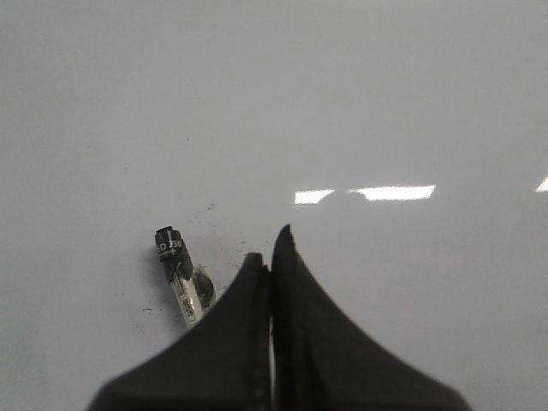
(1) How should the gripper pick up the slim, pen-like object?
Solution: Close the fingers gently across its narrow body near the middle, then lift it straight up.
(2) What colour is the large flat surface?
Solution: It is a pale grey or off-white.
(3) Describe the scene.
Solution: A slim, marker-like object with a dark end lies on a plain, pale surface, with a small, dark, rounded item beside it. Dark, blurry gripper fingers reach in from the bottom of the view. Bright patches of light show on the upper right of the surface.
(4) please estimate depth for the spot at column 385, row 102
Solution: ~369 mm
